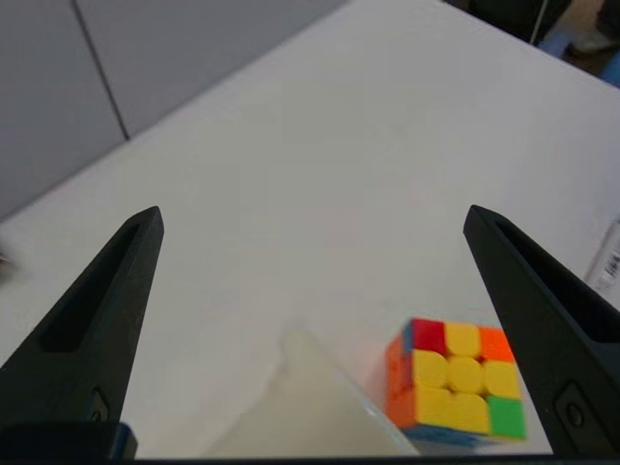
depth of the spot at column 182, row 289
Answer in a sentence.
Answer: From the viewpoint of this photo, the spot at column 182, row 289 is 28.9 cm away.
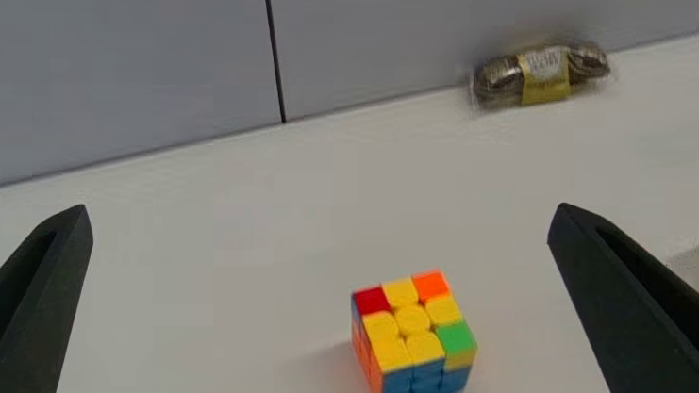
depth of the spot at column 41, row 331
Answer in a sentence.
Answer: From the viewpoint of this photo, the spot at column 41, row 331 is 8.6 cm away.
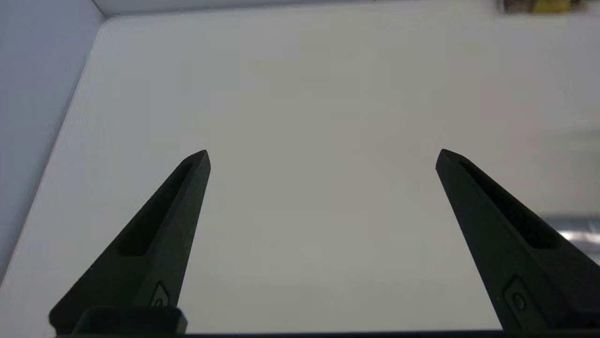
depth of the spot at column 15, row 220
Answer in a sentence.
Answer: From the viewpoint of this photo, the spot at column 15, row 220 is 32.3 cm away.
